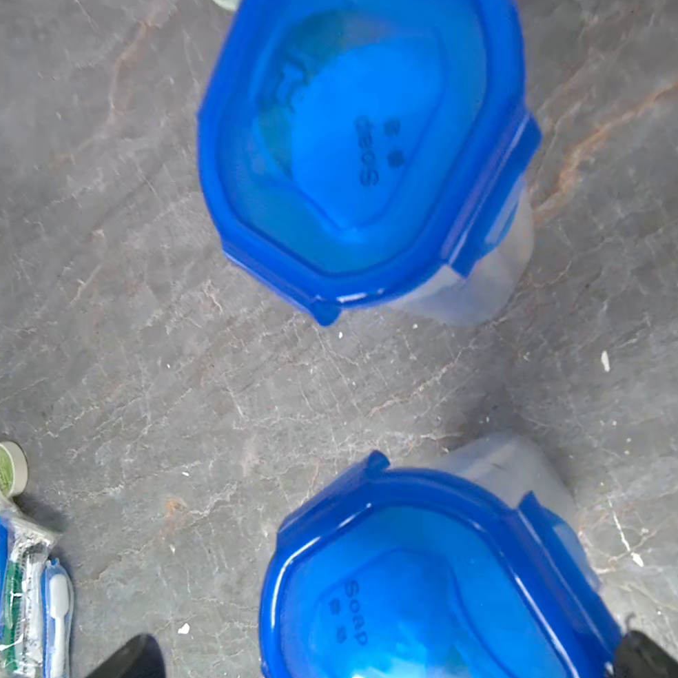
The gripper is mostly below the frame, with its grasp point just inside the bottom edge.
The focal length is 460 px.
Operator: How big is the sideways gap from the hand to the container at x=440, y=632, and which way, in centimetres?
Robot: About 1.1 centimetres to the right.
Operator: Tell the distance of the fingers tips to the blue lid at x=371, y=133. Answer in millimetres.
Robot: My estimate: 107 millimetres.
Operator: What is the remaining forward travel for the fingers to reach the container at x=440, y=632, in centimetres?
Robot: 0.7 centimetres from the fingertips.
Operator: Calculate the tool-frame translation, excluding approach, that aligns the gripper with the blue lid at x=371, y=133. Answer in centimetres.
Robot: Go 0.5 centimetres to the left and 9.0 centimetres up.
